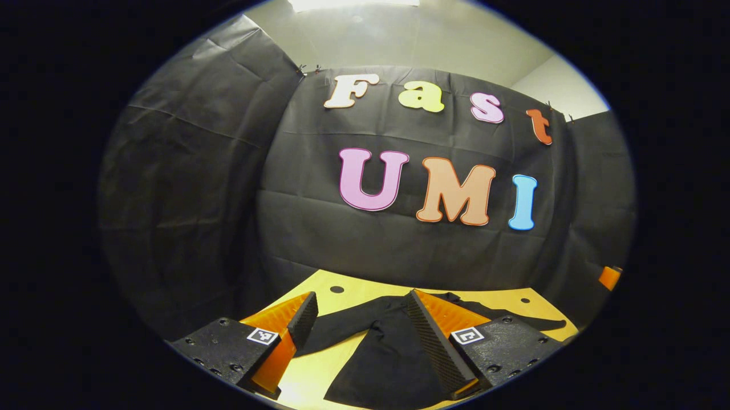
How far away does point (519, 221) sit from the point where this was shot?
61.3 cm
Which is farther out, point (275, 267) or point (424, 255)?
Point (275, 267)
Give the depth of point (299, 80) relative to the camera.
86.8 cm
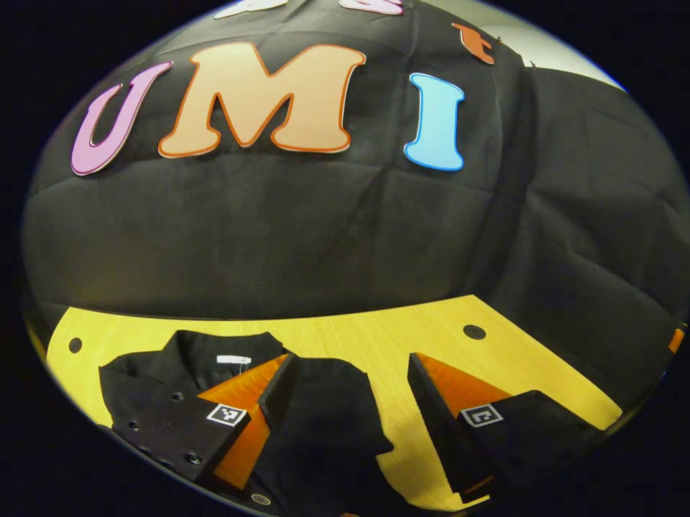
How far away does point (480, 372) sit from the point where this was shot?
30.0 cm
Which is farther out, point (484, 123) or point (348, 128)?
Point (484, 123)
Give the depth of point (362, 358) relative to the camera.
34.6 cm
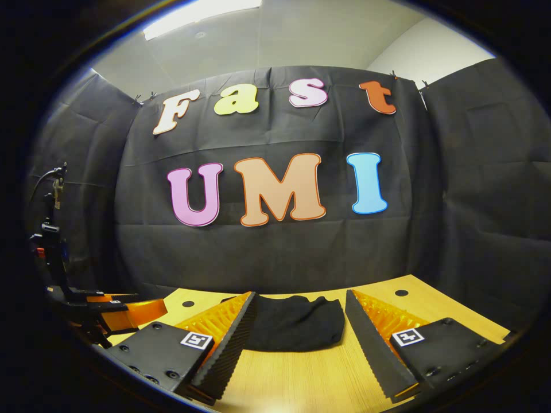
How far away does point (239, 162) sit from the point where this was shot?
77.2 cm
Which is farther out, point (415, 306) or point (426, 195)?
Point (426, 195)
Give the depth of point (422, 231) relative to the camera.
69.7 cm
